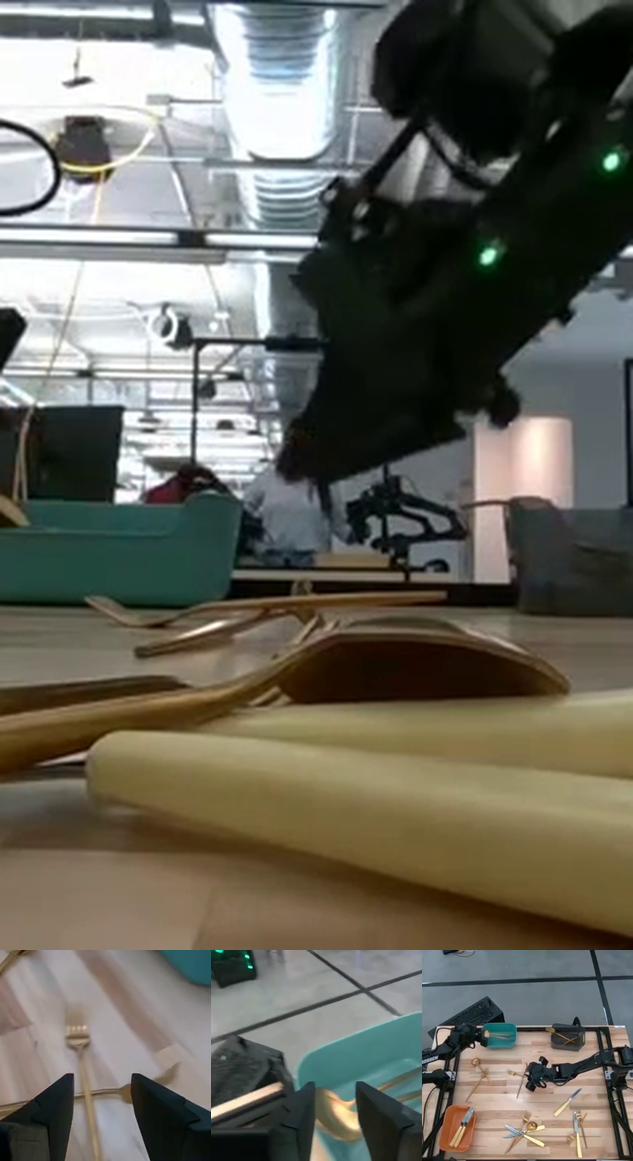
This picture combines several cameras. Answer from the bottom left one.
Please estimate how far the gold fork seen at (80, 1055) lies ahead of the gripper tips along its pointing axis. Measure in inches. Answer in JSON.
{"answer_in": 3.6}

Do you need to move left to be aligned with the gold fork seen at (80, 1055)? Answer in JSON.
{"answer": true}

